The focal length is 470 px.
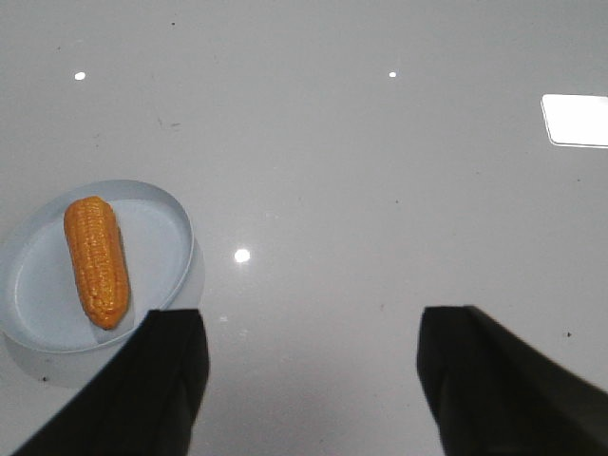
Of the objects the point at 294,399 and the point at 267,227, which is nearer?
the point at 294,399

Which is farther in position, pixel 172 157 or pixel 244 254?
pixel 172 157

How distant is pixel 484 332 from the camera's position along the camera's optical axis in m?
0.096

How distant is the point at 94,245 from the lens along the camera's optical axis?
416 millimetres

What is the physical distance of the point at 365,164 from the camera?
1.649 feet

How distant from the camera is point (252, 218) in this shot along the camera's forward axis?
471mm

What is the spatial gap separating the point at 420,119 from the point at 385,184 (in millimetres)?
107

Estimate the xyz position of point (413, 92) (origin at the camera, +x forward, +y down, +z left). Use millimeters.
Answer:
(565, -150, -136)

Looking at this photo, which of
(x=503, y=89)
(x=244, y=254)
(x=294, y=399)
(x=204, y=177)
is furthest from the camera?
(x=503, y=89)

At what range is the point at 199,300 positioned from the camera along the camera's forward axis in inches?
16.60

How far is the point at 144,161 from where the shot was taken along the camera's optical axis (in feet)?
1.717

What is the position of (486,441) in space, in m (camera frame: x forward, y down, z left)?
(0.076, 0.036, -0.030)

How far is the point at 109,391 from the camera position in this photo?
83 mm

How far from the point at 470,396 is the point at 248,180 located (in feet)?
1.410

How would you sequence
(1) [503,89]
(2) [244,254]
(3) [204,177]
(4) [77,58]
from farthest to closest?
(4) [77,58] → (1) [503,89] → (3) [204,177] → (2) [244,254]

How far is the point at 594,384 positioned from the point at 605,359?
0.95 inches

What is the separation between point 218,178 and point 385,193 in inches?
7.01

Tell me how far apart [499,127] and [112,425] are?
52.9 centimetres

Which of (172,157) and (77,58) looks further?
(77,58)

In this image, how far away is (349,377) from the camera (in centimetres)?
37.4

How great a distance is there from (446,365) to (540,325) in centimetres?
34.7

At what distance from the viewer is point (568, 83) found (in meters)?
0.559

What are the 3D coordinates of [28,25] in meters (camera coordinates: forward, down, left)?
(0.694, -0.282, 0.402)
